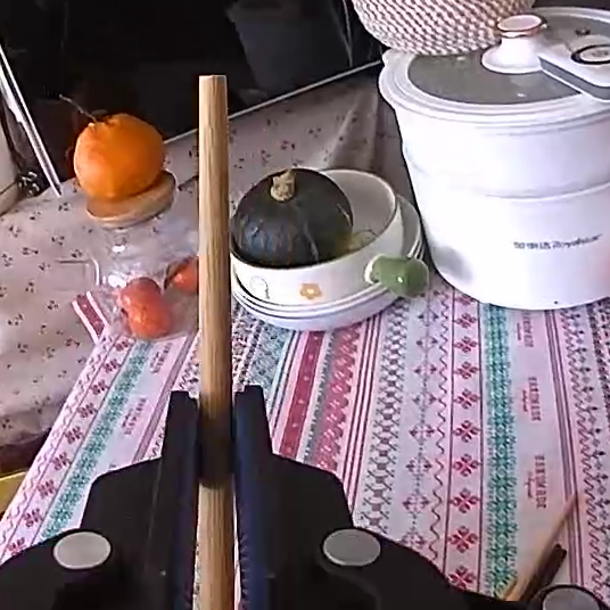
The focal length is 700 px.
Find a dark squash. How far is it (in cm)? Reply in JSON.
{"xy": [295, 216], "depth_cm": 55.0}
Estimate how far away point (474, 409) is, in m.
0.449
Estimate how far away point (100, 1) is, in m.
0.632
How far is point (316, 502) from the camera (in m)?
0.087
